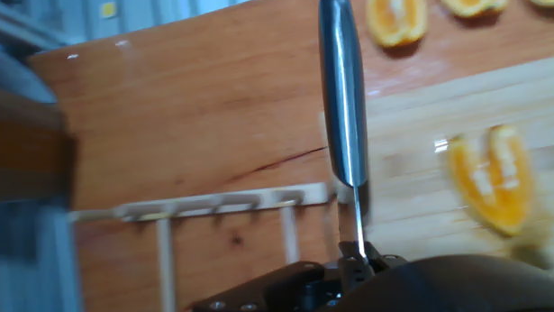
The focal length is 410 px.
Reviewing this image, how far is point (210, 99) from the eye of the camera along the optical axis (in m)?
0.442

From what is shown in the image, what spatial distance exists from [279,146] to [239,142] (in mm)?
45

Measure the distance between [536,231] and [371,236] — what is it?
0.130 m

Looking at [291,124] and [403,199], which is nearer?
[403,199]

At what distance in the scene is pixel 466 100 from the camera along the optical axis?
348 millimetres

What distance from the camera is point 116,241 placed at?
45.8 centimetres

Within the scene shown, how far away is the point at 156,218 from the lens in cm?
44.3

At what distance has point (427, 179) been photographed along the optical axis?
351mm

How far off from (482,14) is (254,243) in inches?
11.89

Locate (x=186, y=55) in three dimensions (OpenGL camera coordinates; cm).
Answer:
(-10.0, 11.1, -45.6)

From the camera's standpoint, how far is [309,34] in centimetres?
41.4

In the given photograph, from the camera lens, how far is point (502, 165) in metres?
0.334

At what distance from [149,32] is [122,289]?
0.944ft

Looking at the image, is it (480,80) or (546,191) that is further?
(480,80)

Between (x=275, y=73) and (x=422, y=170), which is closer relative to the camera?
(x=422, y=170)

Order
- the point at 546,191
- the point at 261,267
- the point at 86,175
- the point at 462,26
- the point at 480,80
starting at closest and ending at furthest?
the point at 546,191 → the point at 480,80 → the point at 462,26 → the point at 261,267 → the point at 86,175

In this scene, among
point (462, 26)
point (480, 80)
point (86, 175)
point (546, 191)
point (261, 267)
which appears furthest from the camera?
point (86, 175)

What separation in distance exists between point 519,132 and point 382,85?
0.123 m

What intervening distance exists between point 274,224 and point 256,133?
9.5 centimetres

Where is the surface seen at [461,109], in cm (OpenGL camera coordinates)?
(15.9, 4.0, -34.8)

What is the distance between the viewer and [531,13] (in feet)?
1.157

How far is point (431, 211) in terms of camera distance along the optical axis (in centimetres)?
34.7

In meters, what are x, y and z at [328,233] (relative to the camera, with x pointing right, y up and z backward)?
(0.049, -0.073, -0.385)
